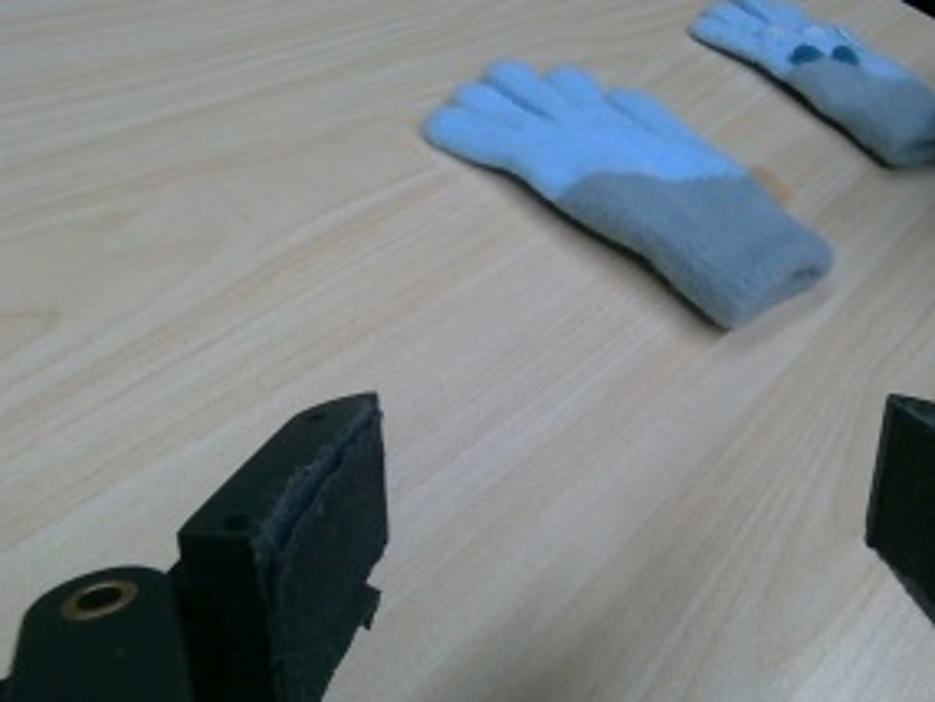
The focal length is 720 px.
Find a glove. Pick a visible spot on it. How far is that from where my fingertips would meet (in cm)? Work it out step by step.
Where the fingertips would meet: at (628, 441), depth ≈ 11.4 cm
Glove: at (598, 149), depth ≈ 22.9 cm
Forward = object depth - fingertip depth = 22.9 - 11.4 = 11.5 cm
Right of the fingertips ≈ 0.0 cm
Down from the fingertips ≈ -8.6 cm
Straight-line distance = √(forward² + right² + down²) = √(11.5² + 0.0² + (-8.6)²) = 14.4 cm
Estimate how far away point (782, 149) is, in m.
0.278
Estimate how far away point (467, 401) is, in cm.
17.2
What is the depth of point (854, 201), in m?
0.266
